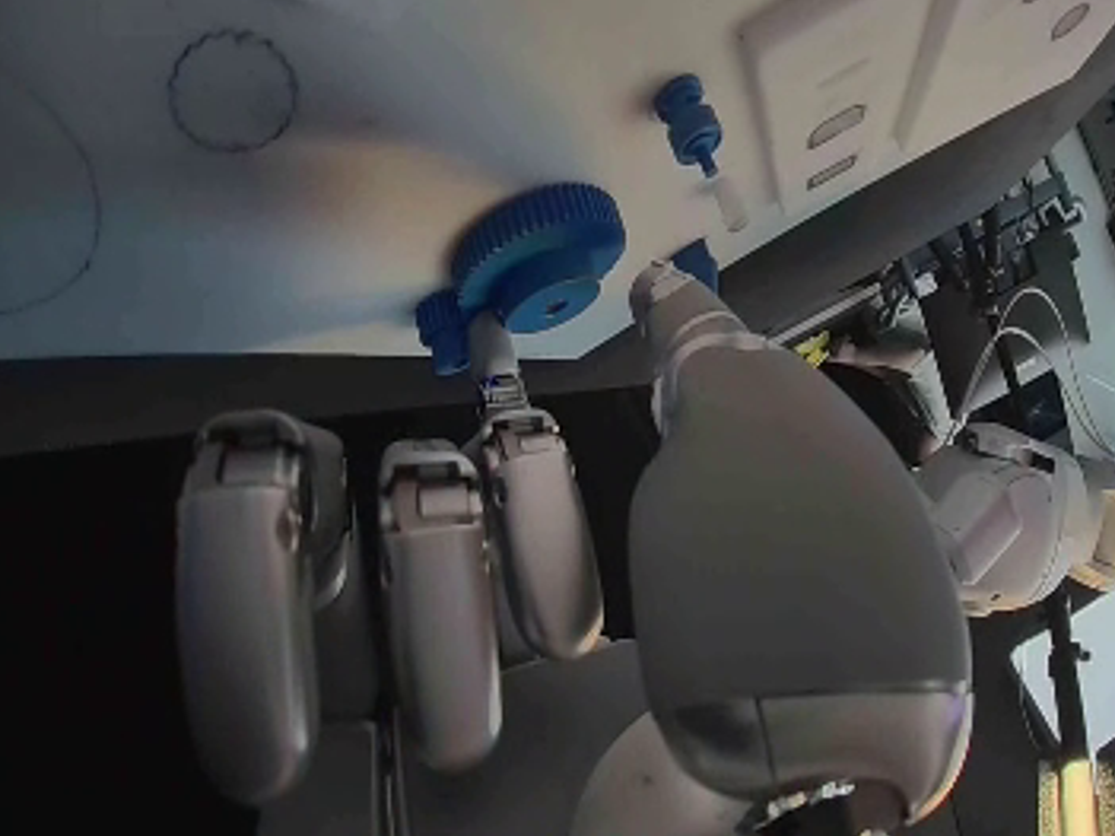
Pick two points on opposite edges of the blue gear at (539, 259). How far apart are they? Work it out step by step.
True size ≈ 5.6 cm
Edge pixels: (459, 300), (621, 219)
Apparent size = √((621 - 459)² + (300 - 219)²) = 181 px
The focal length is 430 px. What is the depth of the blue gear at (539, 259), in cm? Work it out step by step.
Distance = focal length × true size / apparent size = 430 × 5.6 / 181 = 13.3 cm
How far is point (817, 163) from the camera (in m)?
0.150
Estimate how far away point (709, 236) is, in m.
0.203
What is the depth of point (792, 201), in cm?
17.9
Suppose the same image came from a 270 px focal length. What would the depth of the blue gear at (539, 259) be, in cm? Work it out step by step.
Distance = focal length × true size / apparent size = 270 × 5.6 / 181 = 8.4 cm
